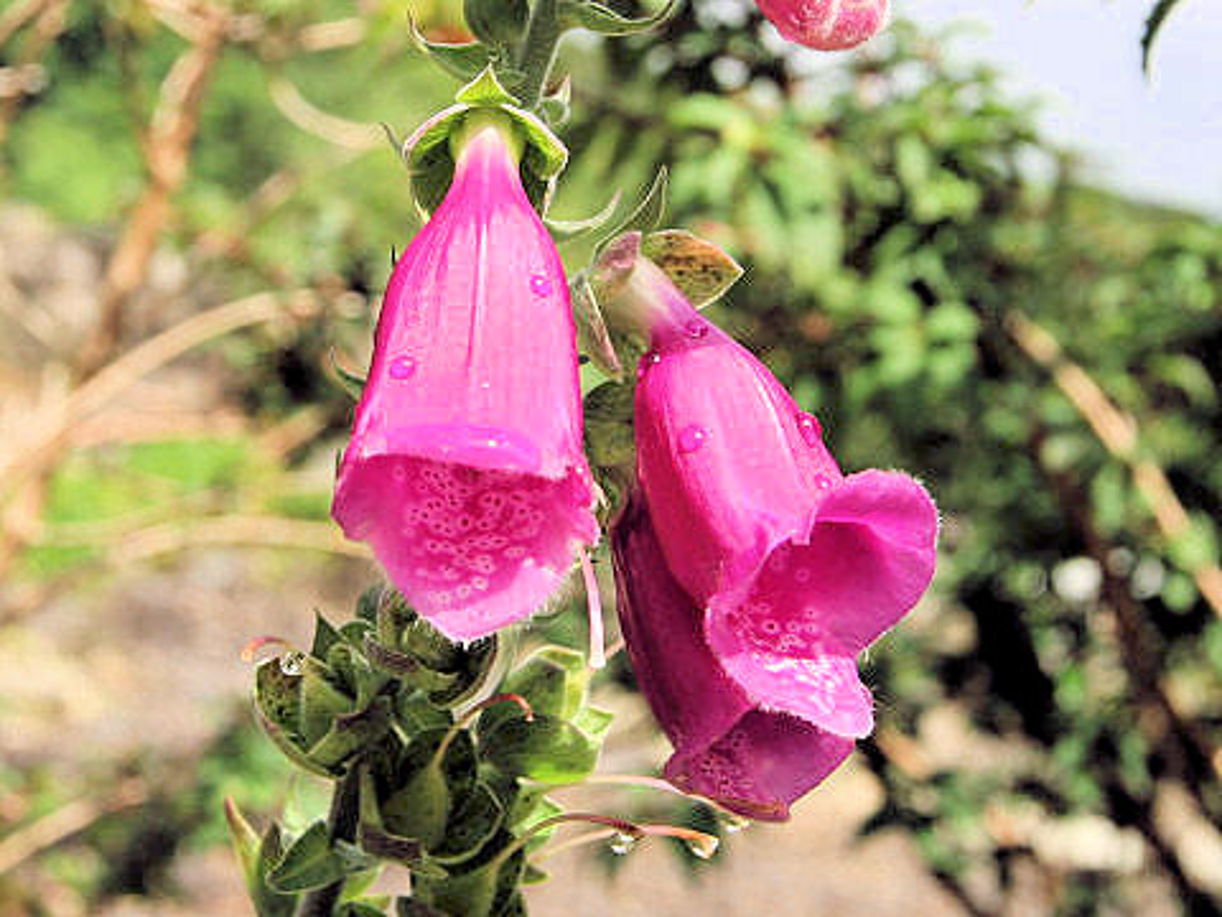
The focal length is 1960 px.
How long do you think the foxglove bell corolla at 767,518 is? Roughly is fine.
5 centimetres.
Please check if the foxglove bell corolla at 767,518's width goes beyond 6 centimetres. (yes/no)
No.
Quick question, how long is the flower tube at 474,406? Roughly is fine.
4 centimetres.
